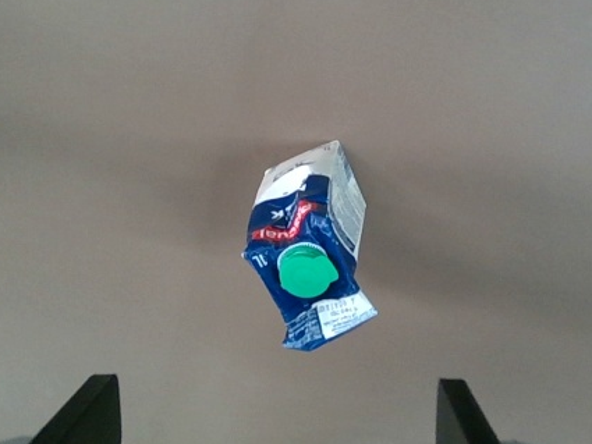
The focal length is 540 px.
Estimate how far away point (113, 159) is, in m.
0.502
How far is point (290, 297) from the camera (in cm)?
32.6
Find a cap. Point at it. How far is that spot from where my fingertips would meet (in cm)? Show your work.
Where the fingertips would meet: at (284, 391), depth ≈ 16.4 cm
Cap: at (308, 270), depth ≈ 31.5 cm
Ahead = object depth - fingertip depth = 31.5 - 16.4 = 15.1 cm
Right of the fingertips ≈ 0.4 cm
Down from the fingertips ≈ -1.6 cm
Distance = √(ahead² + right² + down²) = √(15.1² + 0.4² + (-1.6)²) = 15.2 cm
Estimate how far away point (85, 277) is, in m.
0.545
